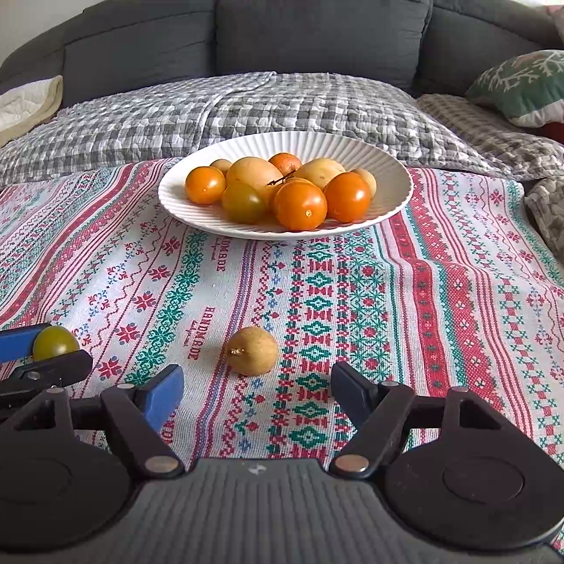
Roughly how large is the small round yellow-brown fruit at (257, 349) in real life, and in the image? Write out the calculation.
True size: about 2.5 cm
Endpoints: (226, 355), (277, 346)
Size in the image = sqrt((277 - 226)^2 + (355 - 346)^2) = 52 px
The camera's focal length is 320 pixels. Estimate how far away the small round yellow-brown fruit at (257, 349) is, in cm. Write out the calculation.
Distance = focal length * true size / size in the image = 320 * 2.5 / 52 = 15.4 cm
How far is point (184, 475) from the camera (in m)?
0.054
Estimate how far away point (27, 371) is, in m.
0.120
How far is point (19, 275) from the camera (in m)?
0.241
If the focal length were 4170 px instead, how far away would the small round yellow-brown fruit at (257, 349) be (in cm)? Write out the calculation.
Distance = focal length * true size / size in the image = 4170 * 2.5 / 52 = 200.5 cm
